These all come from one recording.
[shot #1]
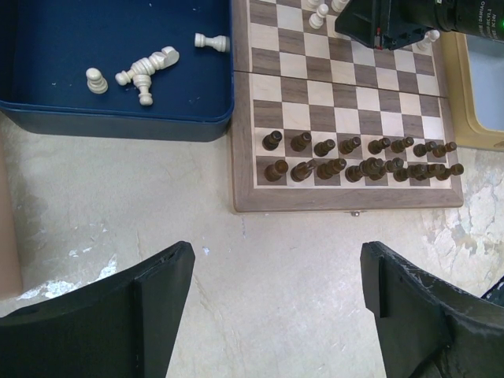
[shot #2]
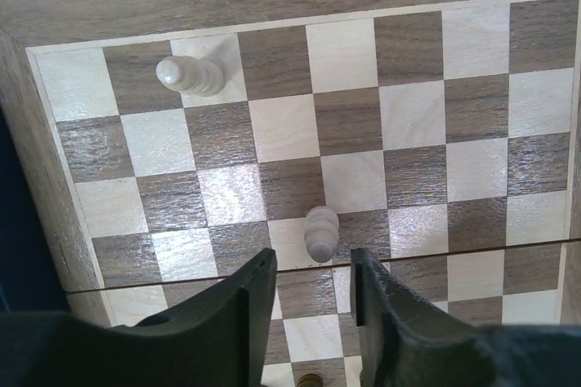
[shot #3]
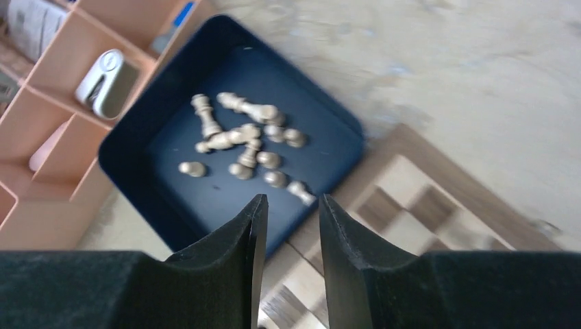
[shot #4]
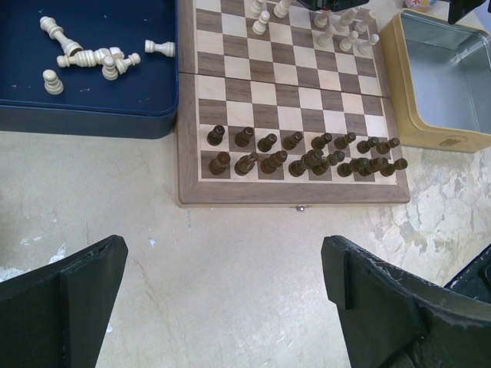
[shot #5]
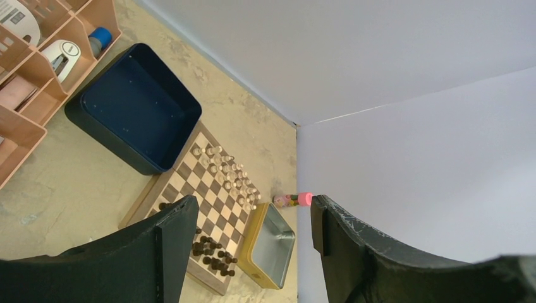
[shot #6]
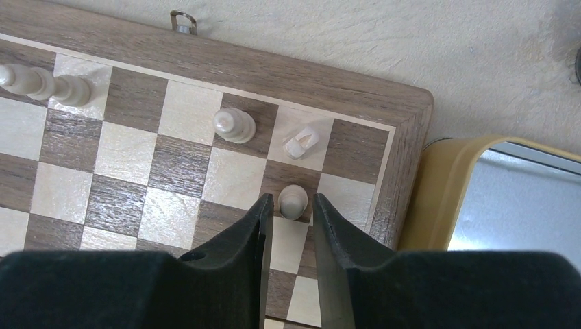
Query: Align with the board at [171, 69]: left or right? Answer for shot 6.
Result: Left
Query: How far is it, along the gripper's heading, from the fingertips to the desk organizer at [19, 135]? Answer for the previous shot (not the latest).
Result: 16.3 cm
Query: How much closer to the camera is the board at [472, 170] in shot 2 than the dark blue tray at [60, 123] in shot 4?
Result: 12.9 cm
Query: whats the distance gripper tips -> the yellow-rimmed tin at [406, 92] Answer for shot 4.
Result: 38.2 cm
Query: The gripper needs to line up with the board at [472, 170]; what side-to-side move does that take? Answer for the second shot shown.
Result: Right 7.6 cm
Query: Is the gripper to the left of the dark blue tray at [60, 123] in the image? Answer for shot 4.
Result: No
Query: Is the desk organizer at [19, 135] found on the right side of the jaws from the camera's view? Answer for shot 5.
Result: No
